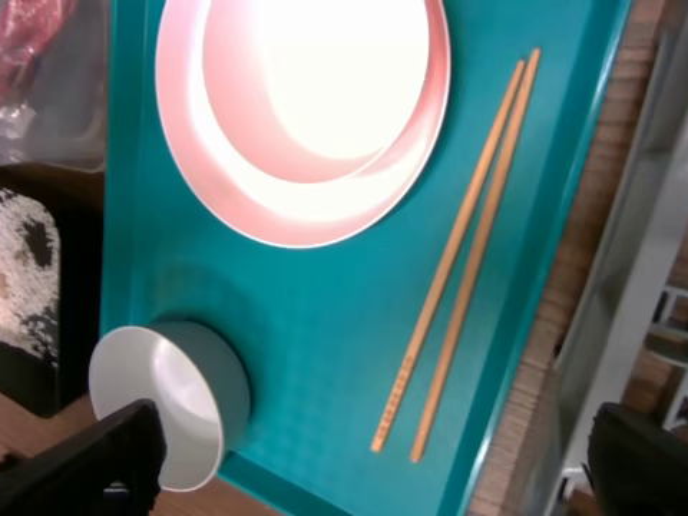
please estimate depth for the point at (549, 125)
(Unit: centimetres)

I'd say 21.7 centimetres.

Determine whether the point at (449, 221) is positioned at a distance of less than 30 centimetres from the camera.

yes

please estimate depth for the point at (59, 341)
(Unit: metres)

Its depth is about 0.365 metres.

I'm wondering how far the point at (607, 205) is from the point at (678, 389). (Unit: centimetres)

Looks like 9.1 centimetres.

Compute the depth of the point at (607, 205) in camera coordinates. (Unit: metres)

The camera is 0.210 metres from the point at (607, 205).

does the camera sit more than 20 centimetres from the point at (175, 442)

yes

